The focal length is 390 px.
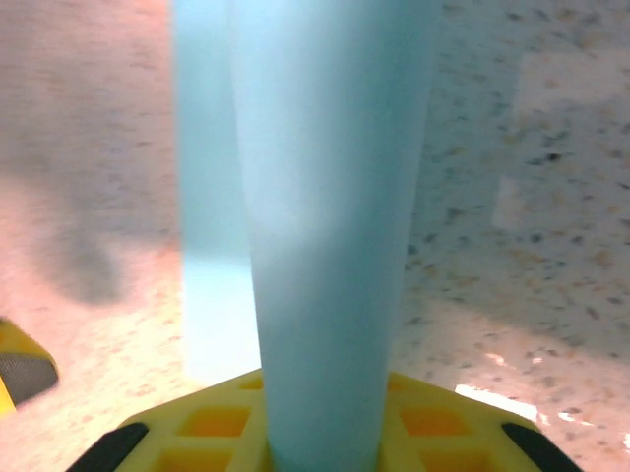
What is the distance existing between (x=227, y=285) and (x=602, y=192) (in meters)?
0.128

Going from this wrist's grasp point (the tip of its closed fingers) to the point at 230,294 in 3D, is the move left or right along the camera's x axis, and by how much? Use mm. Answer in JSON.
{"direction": "left", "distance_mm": 36}

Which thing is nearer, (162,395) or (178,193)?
(178,193)

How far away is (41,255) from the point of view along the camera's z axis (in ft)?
0.772

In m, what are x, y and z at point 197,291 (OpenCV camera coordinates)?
(-0.052, 0.023, 0.168)

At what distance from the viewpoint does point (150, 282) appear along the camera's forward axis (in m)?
0.184

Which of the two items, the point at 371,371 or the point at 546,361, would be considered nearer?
the point at 371,371

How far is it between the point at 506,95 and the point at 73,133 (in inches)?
7.84

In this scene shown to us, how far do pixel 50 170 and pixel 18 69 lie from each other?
5.8 cm

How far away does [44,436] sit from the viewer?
282 mm

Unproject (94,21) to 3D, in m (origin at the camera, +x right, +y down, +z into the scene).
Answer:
(-0.099, -0.098, 0.171)

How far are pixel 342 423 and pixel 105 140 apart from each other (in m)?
0.181

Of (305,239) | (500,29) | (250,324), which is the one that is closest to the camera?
(305,239)

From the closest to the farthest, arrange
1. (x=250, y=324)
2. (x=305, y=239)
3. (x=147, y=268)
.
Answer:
(x=305, y=239) → (x=250, y=324) → (x=147, y=268)

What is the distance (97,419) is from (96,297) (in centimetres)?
8.5

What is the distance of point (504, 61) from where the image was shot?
0.095 metres

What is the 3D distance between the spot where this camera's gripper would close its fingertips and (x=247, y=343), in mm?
72

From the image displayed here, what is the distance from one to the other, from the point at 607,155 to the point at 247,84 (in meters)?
0.087

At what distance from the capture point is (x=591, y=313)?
9.5 centimetres

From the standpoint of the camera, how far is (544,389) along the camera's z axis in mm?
104

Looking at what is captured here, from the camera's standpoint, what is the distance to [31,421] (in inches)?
11.40

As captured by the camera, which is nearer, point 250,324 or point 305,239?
point 305,239

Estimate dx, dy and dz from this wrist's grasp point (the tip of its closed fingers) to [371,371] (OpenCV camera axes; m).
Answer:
(0.006, -0.016, -0.040)

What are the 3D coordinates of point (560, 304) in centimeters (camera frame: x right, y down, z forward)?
(6.3, 1.7, 9.9)

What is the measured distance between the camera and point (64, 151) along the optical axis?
202 mm

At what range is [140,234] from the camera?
0.181 metres

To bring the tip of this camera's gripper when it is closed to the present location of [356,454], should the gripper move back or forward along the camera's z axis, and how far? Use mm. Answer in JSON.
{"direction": "back", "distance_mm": 37}
